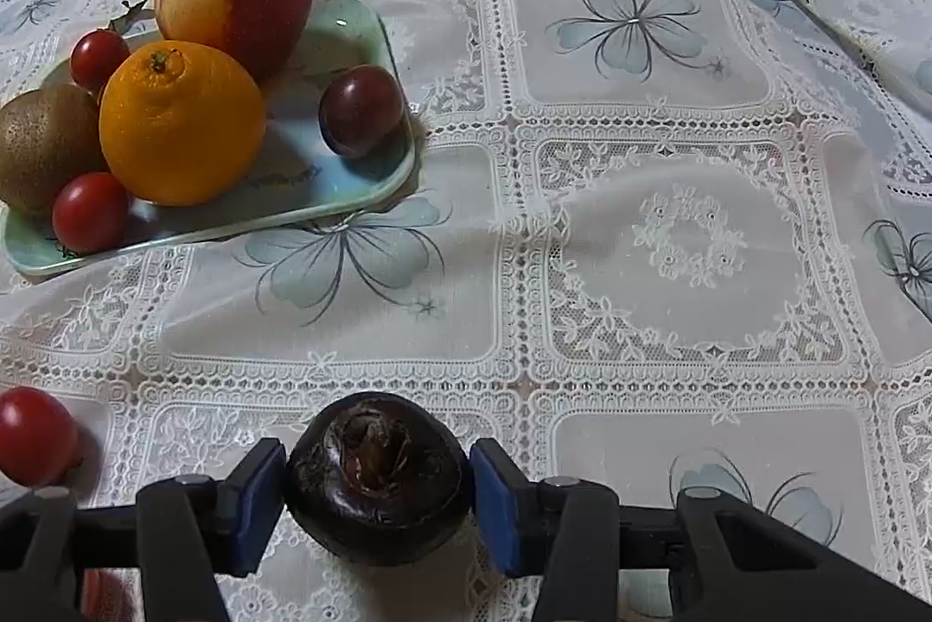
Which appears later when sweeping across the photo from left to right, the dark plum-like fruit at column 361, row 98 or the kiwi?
the dark plum-like fruit

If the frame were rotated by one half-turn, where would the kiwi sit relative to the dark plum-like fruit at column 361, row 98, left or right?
right

